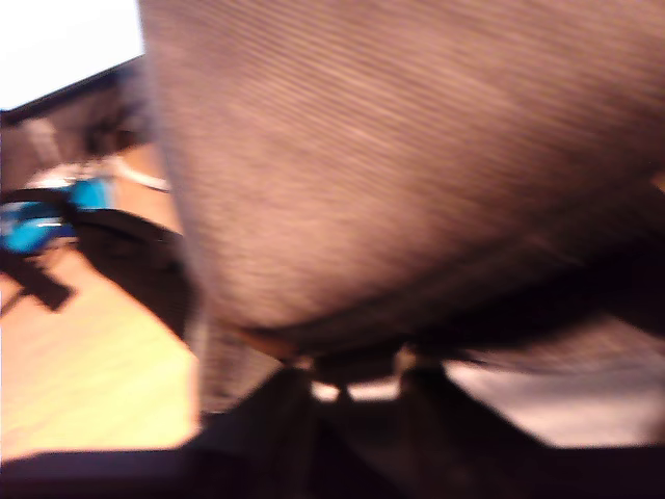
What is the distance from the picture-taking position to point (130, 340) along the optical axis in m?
0.411

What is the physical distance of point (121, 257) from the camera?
44.7 cm

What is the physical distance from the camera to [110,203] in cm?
50.1

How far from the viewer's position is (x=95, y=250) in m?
0.454

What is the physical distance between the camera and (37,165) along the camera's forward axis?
52.2 centimetres

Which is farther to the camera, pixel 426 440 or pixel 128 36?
pixel 128 36

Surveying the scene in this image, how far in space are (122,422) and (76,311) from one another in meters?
0.127

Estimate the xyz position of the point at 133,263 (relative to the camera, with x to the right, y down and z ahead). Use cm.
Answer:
(-19.3, 0.8, 44.2)

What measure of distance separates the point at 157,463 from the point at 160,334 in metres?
0.380

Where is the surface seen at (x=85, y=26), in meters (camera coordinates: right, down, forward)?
(-0.219, -0.198, 0.407)

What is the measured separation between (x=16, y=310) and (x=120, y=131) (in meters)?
0.233

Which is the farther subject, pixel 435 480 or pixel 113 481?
pixel 435 480

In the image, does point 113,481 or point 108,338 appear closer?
point 113,481

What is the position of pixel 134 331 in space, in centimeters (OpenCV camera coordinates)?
(-18.1, 6.7, 41.6)

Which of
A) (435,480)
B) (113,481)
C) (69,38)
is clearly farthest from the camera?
(69,38)

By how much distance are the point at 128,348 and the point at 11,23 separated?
0.925ft

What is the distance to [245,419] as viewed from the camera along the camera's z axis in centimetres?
9.0

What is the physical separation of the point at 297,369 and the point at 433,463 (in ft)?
0.123

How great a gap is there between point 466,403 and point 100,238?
0.447m

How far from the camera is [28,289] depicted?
0.448m

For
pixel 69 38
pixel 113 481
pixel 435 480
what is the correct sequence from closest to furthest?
pixel 113 481
pixel 435 480
pixel 69 38

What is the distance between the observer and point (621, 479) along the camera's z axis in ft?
0.171

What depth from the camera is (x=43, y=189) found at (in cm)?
47.3
